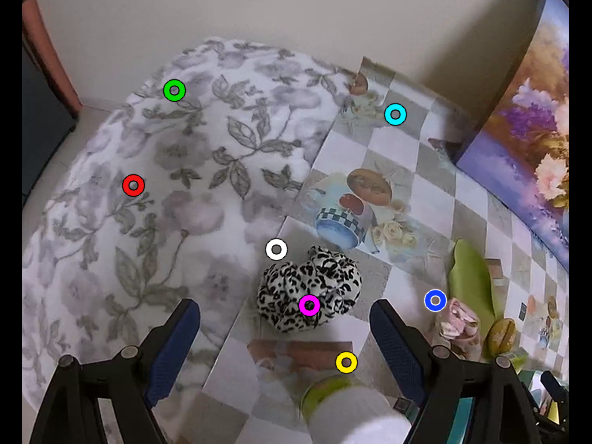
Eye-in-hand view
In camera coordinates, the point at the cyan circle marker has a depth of 30 cm.
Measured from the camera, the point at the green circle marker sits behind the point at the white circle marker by 7 cm.
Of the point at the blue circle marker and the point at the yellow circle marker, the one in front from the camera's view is the point at the yellow circle marker.
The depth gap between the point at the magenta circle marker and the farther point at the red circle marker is 5 cm.
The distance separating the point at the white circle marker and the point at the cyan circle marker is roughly 25 cm.
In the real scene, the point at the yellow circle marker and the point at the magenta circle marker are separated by 8 cm, point to point.
